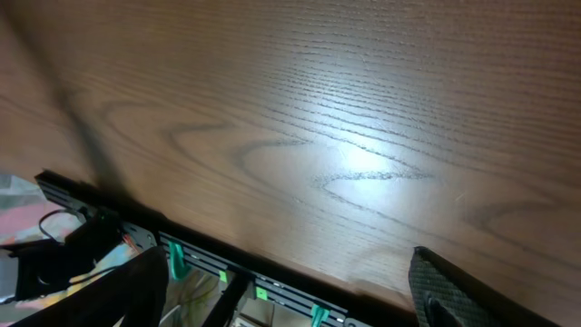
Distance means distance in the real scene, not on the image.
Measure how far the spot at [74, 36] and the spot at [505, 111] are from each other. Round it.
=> A string stretched from the spot at [74, 36] to the spot at [505, 111] would measure 0.43m.
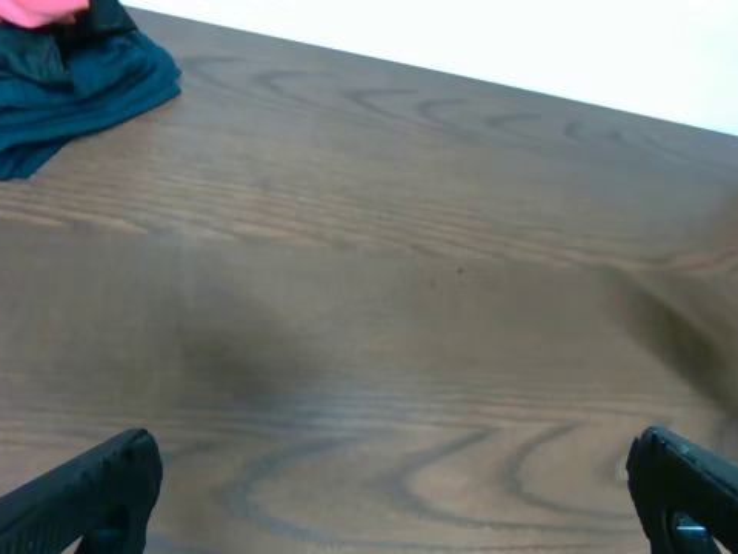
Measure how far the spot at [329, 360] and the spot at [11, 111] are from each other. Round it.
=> A string stretched from the spot at [329, 360] to the spot at [11, 111] would measure 0.33m.
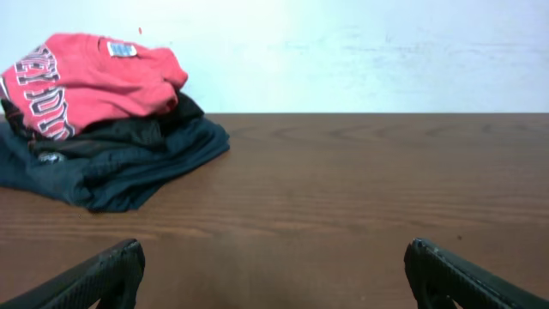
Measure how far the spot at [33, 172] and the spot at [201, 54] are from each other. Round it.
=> A string stretched from the spot at [33, 172] to the spot at [201, 54] would measure 0.34m.
